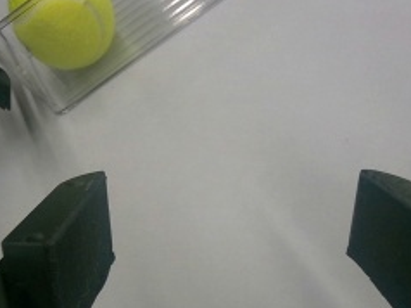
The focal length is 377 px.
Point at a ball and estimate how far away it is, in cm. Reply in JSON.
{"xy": [64, 26], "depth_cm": 23.0}
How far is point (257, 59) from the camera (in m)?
0.233
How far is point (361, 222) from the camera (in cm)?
9.9
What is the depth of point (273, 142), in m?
0.205
